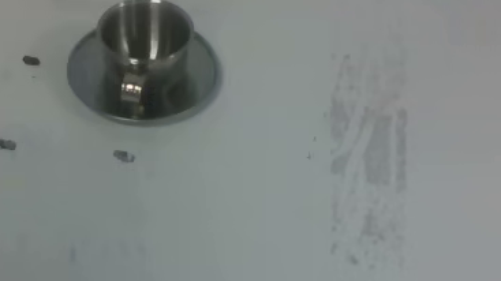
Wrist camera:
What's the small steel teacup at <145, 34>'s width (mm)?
58 millimetres

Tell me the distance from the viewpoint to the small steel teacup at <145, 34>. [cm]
51.1 centimetres

